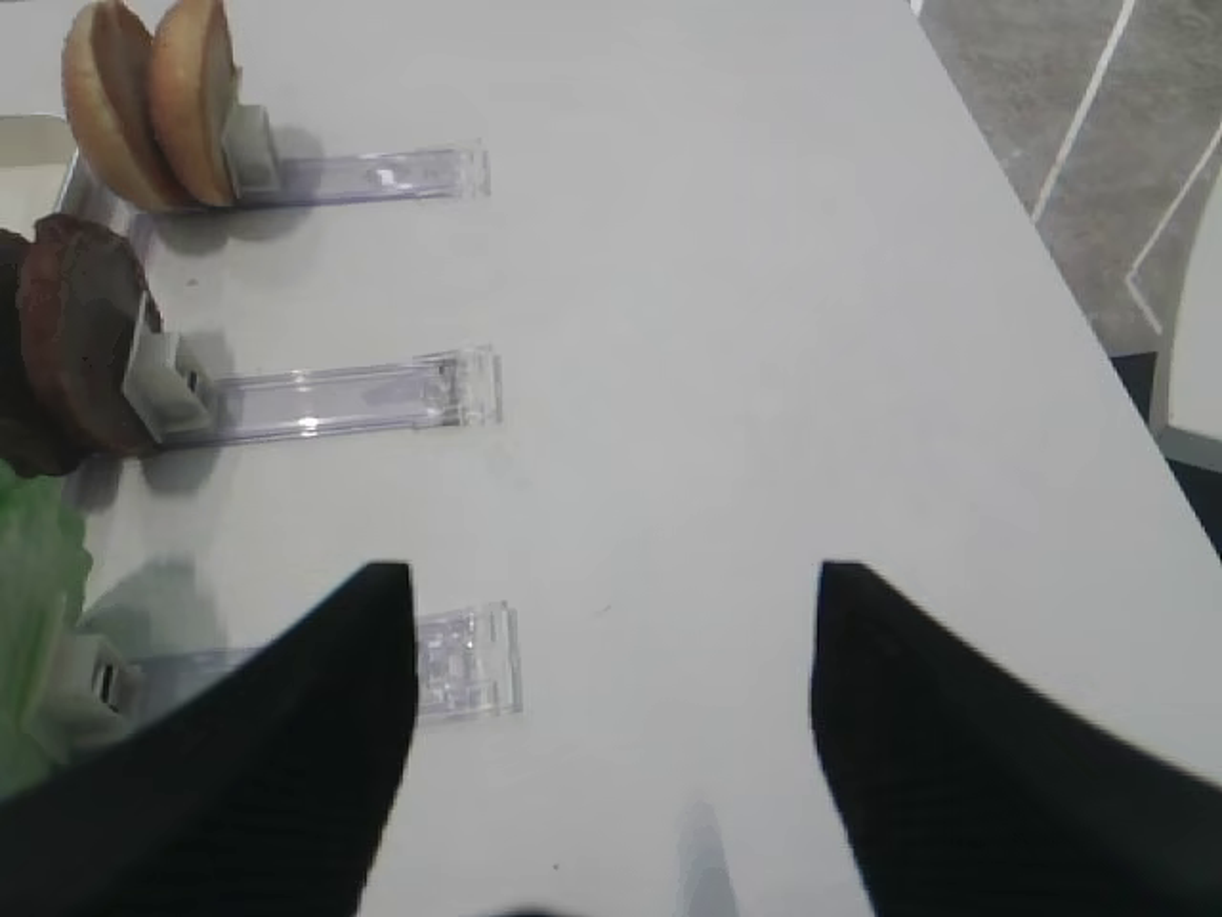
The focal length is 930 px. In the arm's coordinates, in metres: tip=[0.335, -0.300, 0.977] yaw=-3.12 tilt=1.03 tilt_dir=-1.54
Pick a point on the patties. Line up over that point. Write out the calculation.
Patties: pixel (77, 335)
Spot straight below the gripper: below the image
Gap right in the image ≈ -0.163 m
Gap up in the image ≈ 0.150 m
Image right, in the arm's axes = (cos(yaw), sin(yaw)) = (cos(-3.12), sin(-3.12)) = (-1.000, -0.022)
Image up, in the arm's axes = (-sin(yaw), cos(yaw)) = (0.022, -1.000)
Move = gap right × image right + gap up × image up = -0.163 × (-1.000, -0.022) + 0.150 × (0.022, -1.000) = (0.166, -0.146) m
New position = tip + move = (0.335, -0.300) + (0.166, -0.146) = (0.501, -0.446) m
Distance to move = √(0.166² + (-0.146)²) = 0.221 m
Already lined up (within 0.02 m)? 0.221 ≥ 0.02, so no
